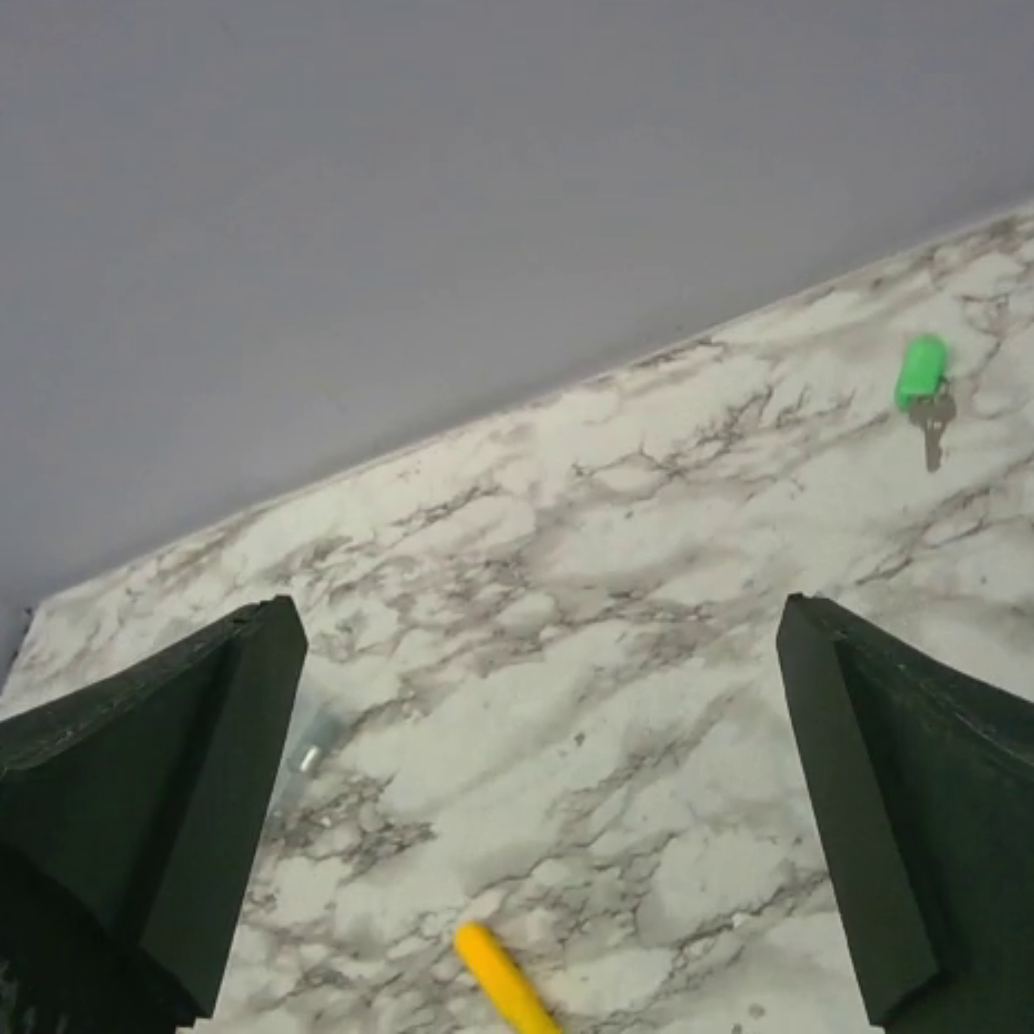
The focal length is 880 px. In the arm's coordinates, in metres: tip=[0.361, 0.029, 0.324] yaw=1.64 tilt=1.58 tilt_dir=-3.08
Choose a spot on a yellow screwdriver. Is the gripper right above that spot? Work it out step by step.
Yellow screwdriver: at (505, 988)
Where the gripper would land: (919, 986)
Offset right in the picture ≈ -0.189 m
Offset up in the picture ≈ 0.017 m
Picture right, in the arm's axes = (cos(yaw), sin(yaw)) = (cos(1.64), sin(1.64)) = (-0.069, 0.998)
Picture up, in the arm's axes = (-sin(yaw), cos(yaw)) = (-0.998, -0.069)
Move = offset right × picture right + offset up × picture up = -0.189 × (-0.069, 0.998) + 0.017 × (-0.998, -0.069) = (-0.004, -0.190) m
New position = tip + move = (0.361, 0.029) + (-0.004, -0.190) = (0.357, -0.161) m
Length of the move = √((-0.004)² + (-0.190)²) = 0.190 m
Lined up (within 0.02 m)? 0.190 ≥ 0.02, so no
